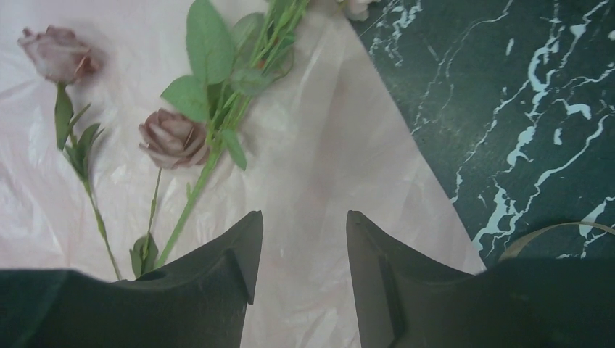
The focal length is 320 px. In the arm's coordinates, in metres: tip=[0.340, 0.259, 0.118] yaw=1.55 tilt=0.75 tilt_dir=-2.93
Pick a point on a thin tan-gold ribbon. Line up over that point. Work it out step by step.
Thin tan-gold ribbon: pixel (521, 242)
Spot straight below the gripper: (329, 183)
Offset right in the picture ≈ 0.141 m
Offset up in the picture ≈ -0.040 m
Picture right, in the arm's axes = (cos(yaw), sin(yaw)) = (cos(1.55), sin(1.55)) = (0.021, 1.000)
Picture up, in the arm's axes = (-sin(yaw), cos(yaw)) = (-1.000, 0.021)
Move = offset right × picture right + offset up × picture up = 0.141 × (0.021, 1.000) + (-0.040) × (-1.000, 0.021) = (0.043, 0.140) m
New position = tip + move = (0.340, 0.259) + (0.043, 0.140) = (0.383, 0.399) m
Length of the move = √(0.043² + 0.140²) = 0.146 m
Lined up already (within 0.02 m)? 0.146 ≥ 0.02, so no
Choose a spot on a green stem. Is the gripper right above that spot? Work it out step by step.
Green stem: pixel (216, 150)
Spot straight below the gripper: (329, 183)
Offset right in the picture ≈ -0.084 m
Offset up in the picture ≈ 0.025 m
Picture right, in the arm's axes = (cos(yaw), sin(yaw)) = (cos(1.55), sin(1.55)) = (0.021, 1.000)
Picture up, in the arm's axes = (-sin(yaw), cos(yaw)) = (-1.000, 0.021)
Move = offset right × picture right + offset up × picture up = -0.084 × (0.021, 1.000) + 0.025 × (-1.000, 0.021) = (-0.027, -0.083) m
New position = tip + move = (0.340, 0.259) + (-0.027, -0.083) = (0.313, 0.176) m
Length of the move = √((-0.027)² + (-0.083)²) = 0.087 m
Lined up (within 0.02 m)? 0.087 ≥ 0.02, so no
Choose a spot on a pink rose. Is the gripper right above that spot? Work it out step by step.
Pink rose: pixel (58, 54)
Spot straight below the gripper: (329, 183)
Offset right in the picture ≈ -0.190 m
Offset up in the picture ≈ 0.095 m
Picture right, in the arm's axes = (cos(yaw), sin(yaw)) = (cos(1.55), sin(1.55)) = (0.021, 1.000)
Picture up, in the arm's axes = (-sin(yaw), cos(yaw)) = (-1.000, 0.021)
Move = offset right × picture right + offset up × picture up = -0.190 × (0.021, 1.000) + 0.095 × (-1.000, 0.021) = (-0.099, -0.188) m
New position = tip + move = (0.340, 0.259) + (-0.099, -0.188) = (0.241, 0.071) m
Length of the move = √((-0.099)² + (-0.188)²) = 0.212 m
Lined up (within 0.02 m)? 0.212 ≥ 0.02, so no
